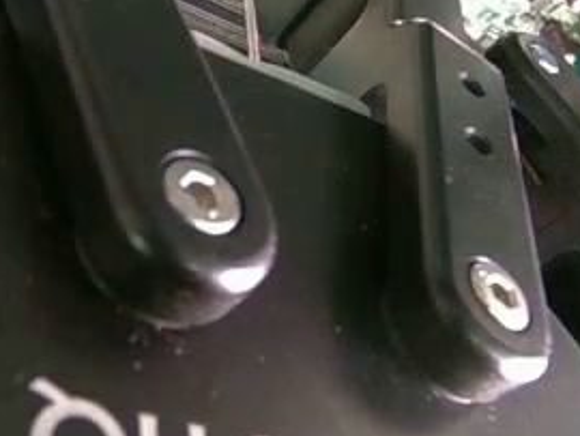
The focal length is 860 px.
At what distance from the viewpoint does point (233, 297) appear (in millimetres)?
70

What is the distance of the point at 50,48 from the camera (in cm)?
7.5

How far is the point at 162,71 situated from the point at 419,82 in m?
0.04

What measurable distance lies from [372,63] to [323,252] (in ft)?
0.15

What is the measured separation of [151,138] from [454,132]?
0.04 meters

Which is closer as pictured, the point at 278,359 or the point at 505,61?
the point at 278,359

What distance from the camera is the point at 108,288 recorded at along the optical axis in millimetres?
68

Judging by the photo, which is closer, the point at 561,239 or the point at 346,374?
the point at 346,374

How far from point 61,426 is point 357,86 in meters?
0.08

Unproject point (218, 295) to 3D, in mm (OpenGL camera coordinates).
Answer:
(-6, -6, -69)

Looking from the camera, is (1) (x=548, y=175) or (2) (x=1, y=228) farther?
(1) (x=548, y=175)

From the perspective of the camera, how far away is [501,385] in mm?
86

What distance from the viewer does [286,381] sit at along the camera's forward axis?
0.247 ft

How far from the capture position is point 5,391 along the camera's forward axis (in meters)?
0.06

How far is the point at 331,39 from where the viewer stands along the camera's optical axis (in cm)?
14.1

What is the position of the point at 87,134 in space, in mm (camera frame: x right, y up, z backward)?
(-17, 7, -70)

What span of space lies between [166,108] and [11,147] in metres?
0.01

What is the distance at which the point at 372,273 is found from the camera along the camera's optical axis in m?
0.09

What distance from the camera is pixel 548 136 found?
0.14 metres

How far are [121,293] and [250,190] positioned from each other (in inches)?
0.60

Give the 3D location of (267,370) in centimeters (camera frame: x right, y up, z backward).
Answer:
(-0.2, -1.3, -7.4)
